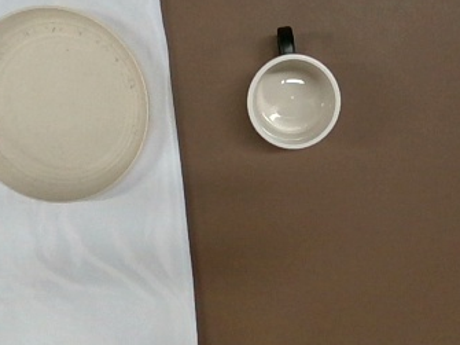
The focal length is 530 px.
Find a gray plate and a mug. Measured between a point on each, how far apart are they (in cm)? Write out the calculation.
Gray plate: pixel (55, 103), depth ≈ 64.0 cm
Mug: pixel (293, 102), depth ≈ 62.2 cm
Offset across the image ≈ 28.5 cm
Depth offset = 64.0 - 62.2 = 1.8 cm
Total distance = √(offset across the image² + depth offset²) = √(28.5² + 1.8²) = 28.6 cm
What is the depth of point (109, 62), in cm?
62.7
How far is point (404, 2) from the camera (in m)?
0.601
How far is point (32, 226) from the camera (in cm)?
67.4
